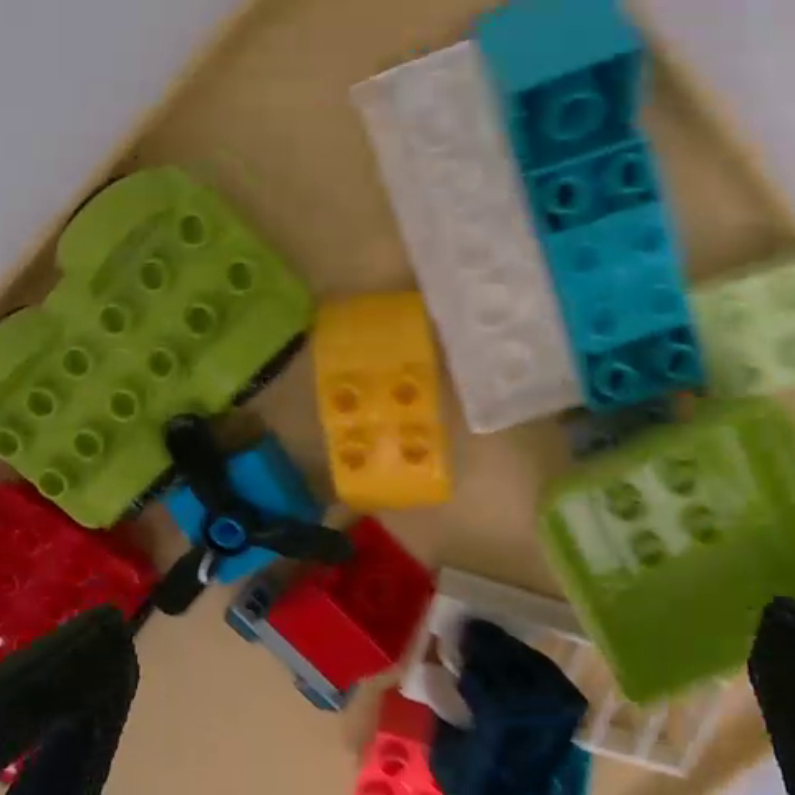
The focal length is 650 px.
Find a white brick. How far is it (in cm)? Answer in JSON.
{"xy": [471, 232], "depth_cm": 17.2}
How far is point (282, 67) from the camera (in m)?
0.175
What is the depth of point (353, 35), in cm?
17.3
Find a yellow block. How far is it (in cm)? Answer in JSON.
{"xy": [380, 399], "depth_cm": 17.6}
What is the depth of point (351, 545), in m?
0.185
